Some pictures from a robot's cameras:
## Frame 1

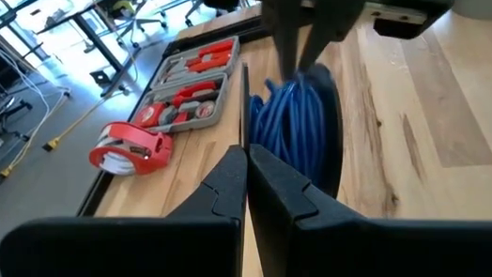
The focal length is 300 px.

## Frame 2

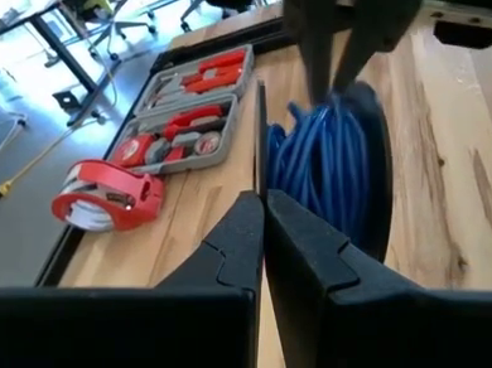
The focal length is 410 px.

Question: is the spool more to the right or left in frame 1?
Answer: Left.

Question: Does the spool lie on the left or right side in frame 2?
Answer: Left.

